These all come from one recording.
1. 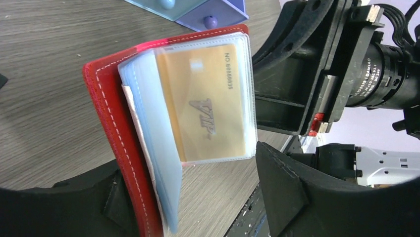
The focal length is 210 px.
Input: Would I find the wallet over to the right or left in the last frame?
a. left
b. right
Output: a. left
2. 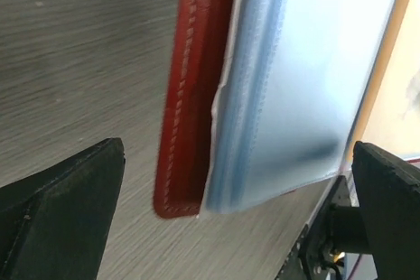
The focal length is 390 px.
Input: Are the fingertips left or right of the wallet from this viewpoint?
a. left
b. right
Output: a. left
